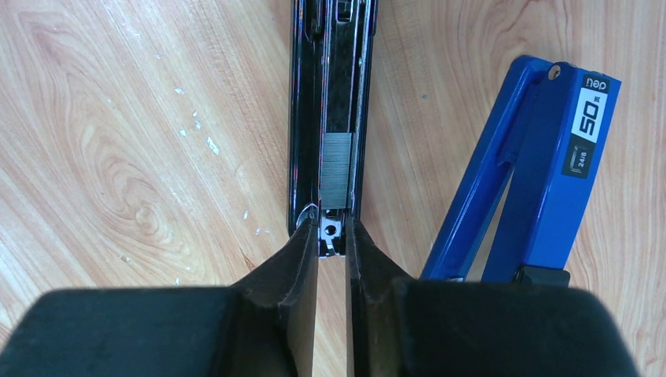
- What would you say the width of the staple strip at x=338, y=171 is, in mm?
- That'd be about 12mm.
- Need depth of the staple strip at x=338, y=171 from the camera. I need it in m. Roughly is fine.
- 0.14m or so.
